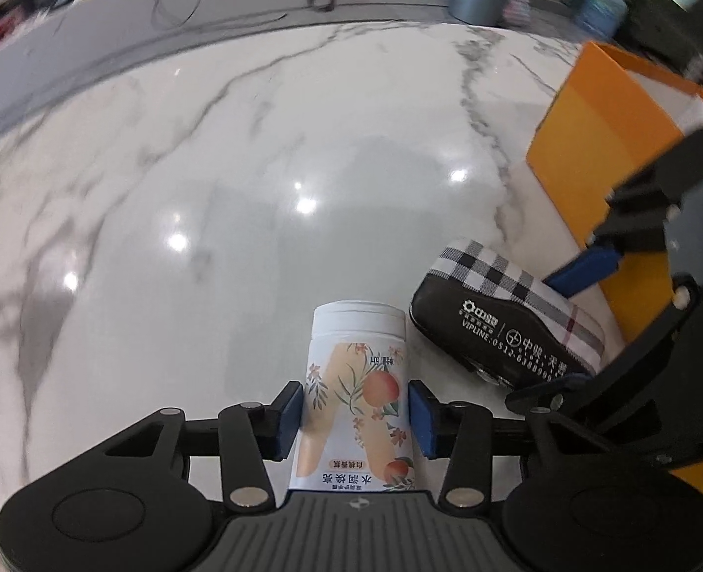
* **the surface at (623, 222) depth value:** 130 millimeters
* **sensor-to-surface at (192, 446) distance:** 88 millimeters
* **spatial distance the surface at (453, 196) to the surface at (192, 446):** 205 millimeters
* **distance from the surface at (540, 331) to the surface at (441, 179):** 123 millimeters
